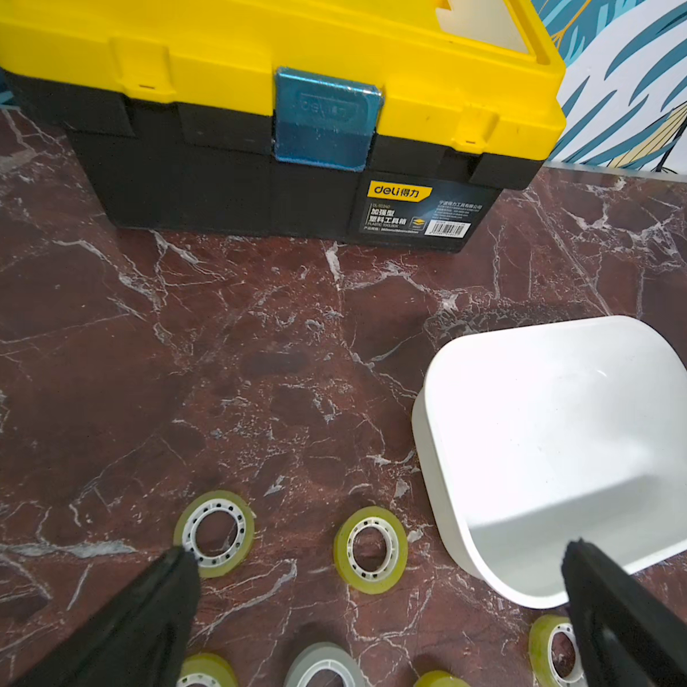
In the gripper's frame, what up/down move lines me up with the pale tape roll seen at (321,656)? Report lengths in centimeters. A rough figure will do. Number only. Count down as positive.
16
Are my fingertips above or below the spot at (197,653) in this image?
above
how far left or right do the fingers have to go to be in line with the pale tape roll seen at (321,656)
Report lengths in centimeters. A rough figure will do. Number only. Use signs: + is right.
-3
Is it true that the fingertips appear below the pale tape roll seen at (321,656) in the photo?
no
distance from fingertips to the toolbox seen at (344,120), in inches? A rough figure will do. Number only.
10
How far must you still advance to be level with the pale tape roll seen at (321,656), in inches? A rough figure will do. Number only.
2
